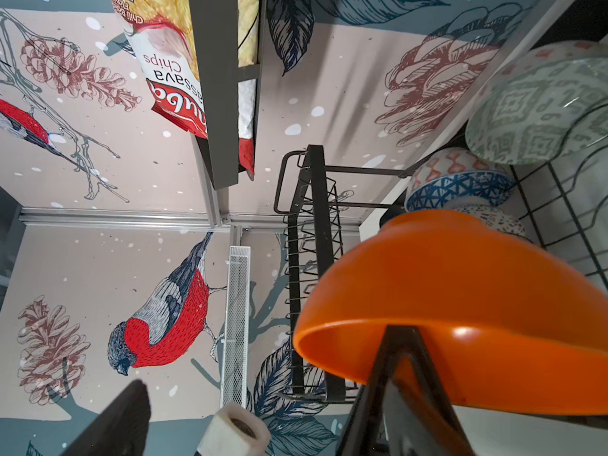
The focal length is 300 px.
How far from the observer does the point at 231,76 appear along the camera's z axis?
26.9cm

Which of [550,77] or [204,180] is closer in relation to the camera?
[550,77]

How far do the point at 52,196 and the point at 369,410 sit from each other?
2.944 feet

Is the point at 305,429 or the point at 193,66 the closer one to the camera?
the point at 193,66

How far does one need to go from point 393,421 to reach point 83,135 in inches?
26.97

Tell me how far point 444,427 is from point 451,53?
50.7 centimetres

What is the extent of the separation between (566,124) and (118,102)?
60.5 cm

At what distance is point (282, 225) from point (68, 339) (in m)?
0.614

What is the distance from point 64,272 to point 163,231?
0.269 meters

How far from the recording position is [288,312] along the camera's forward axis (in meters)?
0.834

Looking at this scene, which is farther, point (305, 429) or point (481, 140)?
point (305, 429)

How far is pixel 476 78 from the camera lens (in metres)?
0.502

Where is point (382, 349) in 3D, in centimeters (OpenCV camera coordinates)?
(4.0, 6.0, 16.8)

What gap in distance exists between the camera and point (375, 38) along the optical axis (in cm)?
43.7

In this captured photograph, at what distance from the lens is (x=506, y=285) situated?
0.307 ft

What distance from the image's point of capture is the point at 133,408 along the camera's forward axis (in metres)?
0.080

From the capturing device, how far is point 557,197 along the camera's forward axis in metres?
0.330

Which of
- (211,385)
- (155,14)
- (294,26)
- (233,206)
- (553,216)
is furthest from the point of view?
(233,206)

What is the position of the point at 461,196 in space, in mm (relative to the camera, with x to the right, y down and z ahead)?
(173, -33, 366)

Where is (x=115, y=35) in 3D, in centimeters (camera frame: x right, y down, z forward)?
(-26.6, -25.3, 39.1)

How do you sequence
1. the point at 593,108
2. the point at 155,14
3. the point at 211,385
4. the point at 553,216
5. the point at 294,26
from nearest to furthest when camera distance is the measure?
the point at 155,14, the point at 593,108, the point at 553,216, the point at 294,26, the point at 211,385

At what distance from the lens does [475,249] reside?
0.103m

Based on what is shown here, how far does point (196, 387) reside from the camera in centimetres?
72.4
